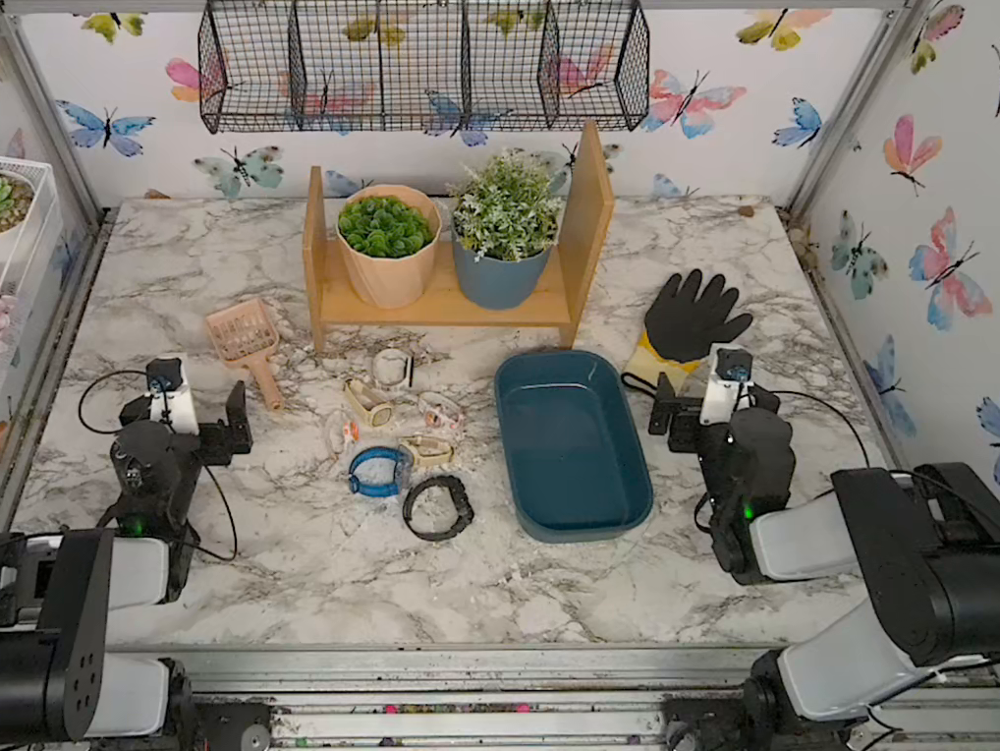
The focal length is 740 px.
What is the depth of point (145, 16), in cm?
100.3
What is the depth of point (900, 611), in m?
0.480
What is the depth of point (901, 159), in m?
1.012
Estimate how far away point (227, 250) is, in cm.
118.3
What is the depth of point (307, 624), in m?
0.834
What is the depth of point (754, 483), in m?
0.715
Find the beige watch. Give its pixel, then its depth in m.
(382, 414), 0.974 m
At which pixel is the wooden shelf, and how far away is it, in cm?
(327, 305), 101.2 cm
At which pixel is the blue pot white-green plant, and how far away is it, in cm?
(507, 207), 90.2 cm
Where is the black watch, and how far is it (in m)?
(465, 517), 0.871 m
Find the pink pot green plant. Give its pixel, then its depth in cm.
(387, 235), 93.2 cm
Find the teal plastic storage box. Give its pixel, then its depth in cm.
(577, 461), 93.7 cm
